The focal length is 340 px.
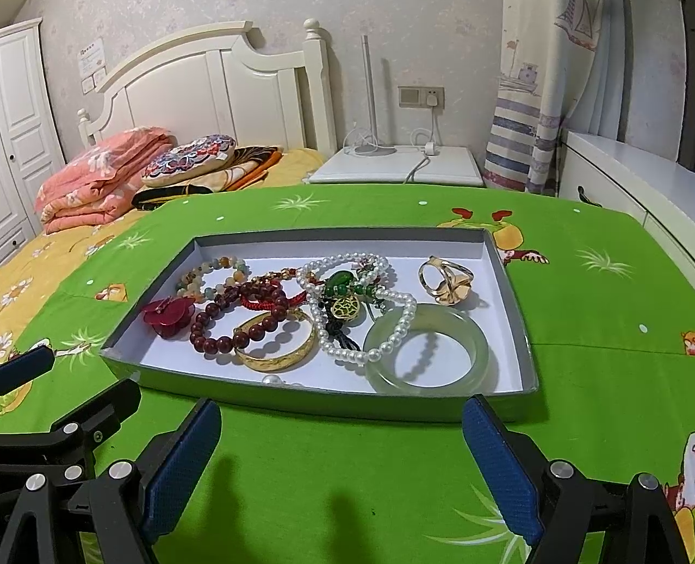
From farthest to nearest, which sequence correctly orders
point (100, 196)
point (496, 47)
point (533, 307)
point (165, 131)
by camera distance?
point (165, 131)
point (100, 196)
point (496, 47)
point (533, 307)

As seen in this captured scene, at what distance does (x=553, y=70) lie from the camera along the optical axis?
532mm

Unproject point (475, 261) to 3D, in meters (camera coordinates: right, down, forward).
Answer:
(0.116, -0.020, 0.289)

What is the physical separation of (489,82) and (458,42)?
19.3cm

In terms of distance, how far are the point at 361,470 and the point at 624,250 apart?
0.379m

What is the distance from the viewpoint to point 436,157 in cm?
108.4

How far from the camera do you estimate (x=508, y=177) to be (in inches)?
35.13

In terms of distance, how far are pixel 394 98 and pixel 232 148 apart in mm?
642

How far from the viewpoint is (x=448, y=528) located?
123 millimetres

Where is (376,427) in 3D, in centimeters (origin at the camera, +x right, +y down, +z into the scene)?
(1.7, 8.2, 17.6)

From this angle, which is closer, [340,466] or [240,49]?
[340,466]

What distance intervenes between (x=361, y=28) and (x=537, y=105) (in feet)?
2.349

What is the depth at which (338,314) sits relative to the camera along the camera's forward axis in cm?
23.9

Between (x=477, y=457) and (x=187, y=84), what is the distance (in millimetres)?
1682

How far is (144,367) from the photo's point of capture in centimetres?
18.7

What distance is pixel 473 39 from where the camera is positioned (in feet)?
3.100

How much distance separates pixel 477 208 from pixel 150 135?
152.0 centimetres

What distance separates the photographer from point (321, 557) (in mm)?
118

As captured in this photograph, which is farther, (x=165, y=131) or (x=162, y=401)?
(x=165, y=131)

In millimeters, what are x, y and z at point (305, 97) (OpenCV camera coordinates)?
(-166, -755, 1212)

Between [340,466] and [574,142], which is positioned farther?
[574,142]

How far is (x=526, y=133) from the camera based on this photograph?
0.806 metres

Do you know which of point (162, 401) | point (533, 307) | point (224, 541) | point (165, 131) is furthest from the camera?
point (165, 131)
